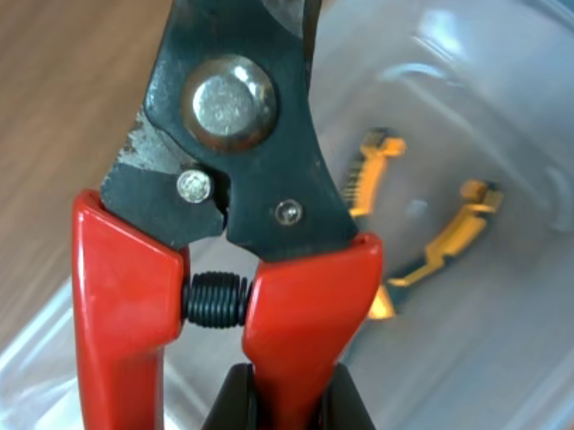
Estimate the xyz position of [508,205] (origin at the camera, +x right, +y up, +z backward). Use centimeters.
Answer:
(13.6, 0.6, -27.9)

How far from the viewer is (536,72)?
28.8 cm

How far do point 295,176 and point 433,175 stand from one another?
0.763 feet

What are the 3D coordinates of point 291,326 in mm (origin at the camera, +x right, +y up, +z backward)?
(1, -19, -76)

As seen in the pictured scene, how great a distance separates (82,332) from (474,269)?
9.84 inches

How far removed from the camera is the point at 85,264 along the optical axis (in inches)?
2.94

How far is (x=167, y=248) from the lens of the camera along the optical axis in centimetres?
7.6

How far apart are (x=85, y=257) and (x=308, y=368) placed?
0.135 feet

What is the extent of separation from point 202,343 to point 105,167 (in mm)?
133

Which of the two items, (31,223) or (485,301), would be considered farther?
(31,223)

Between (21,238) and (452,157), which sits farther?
(21,238)

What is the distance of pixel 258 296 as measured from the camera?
75 mm

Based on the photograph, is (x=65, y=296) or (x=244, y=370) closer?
(x=244, y=370)

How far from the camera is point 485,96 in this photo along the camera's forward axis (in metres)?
0.29

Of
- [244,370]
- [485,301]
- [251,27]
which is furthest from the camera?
[485,301]

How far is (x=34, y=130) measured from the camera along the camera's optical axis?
1.035 feet

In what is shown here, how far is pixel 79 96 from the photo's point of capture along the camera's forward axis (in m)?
0.32

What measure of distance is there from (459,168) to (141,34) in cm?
23.0

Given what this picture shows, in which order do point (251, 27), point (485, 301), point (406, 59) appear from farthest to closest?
point (406, 59), point (485, 301), point (251, 27)

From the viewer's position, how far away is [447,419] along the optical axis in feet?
0.88

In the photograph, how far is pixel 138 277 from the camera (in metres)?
0.07

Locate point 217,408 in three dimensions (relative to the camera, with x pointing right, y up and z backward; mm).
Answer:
(-11, -31, -72)
